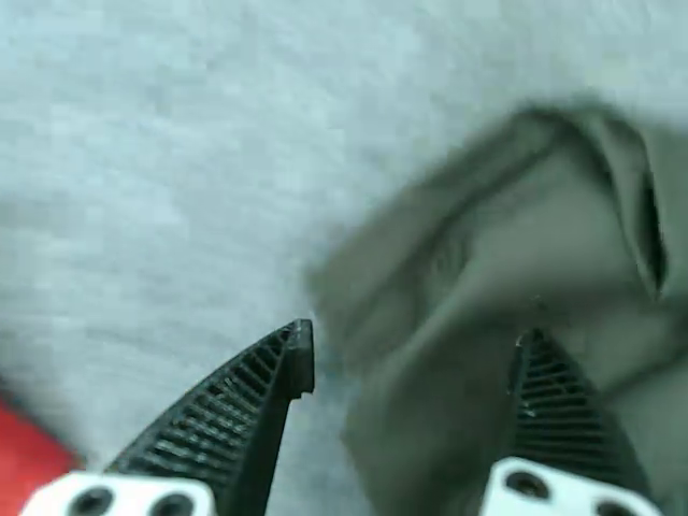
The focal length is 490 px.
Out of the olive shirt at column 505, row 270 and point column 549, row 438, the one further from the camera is the olive shirt at column 505, row 270.
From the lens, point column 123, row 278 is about 140 mm away.
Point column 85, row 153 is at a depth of 139 mm.
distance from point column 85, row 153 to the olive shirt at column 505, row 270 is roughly 128 mm
